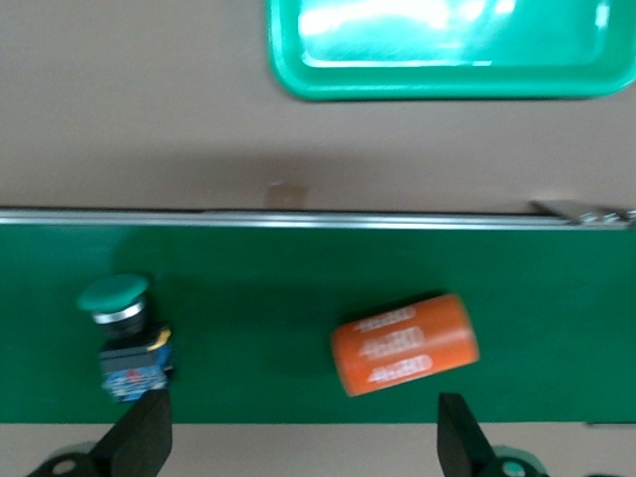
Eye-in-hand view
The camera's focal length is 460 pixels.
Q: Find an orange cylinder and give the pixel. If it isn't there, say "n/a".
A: (x=405, y=344)
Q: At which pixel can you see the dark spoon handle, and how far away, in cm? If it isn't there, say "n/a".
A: n/a
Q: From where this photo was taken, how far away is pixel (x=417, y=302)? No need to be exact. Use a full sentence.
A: The distance between the lens and pixel (x=417, y=302) is 30 cm.
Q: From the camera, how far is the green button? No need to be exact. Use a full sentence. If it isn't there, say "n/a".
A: The green button lies at roughly 29 cm from the camera.
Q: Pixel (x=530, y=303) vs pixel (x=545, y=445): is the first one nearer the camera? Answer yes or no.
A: Yes
